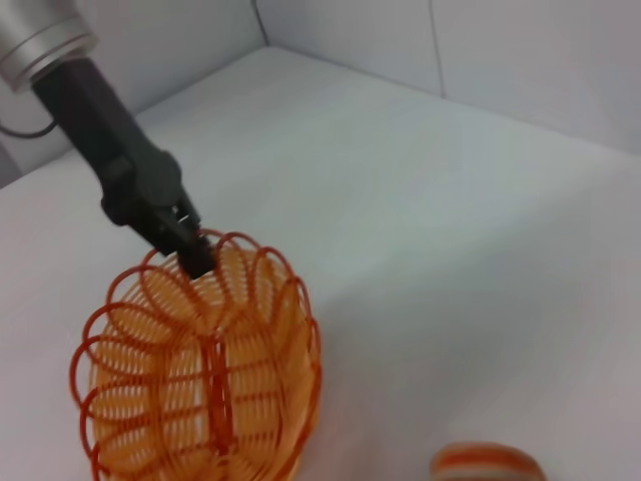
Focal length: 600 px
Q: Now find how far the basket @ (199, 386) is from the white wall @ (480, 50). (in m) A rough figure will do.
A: approximately 0.38 m
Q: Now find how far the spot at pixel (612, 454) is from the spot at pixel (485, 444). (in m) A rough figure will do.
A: approximately 0.07 m
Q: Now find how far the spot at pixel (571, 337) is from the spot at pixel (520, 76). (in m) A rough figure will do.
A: approximately 0.26 m
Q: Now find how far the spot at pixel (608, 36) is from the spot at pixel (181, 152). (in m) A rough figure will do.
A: approximately 0.47 m
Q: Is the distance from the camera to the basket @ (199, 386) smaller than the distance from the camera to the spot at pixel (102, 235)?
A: yes
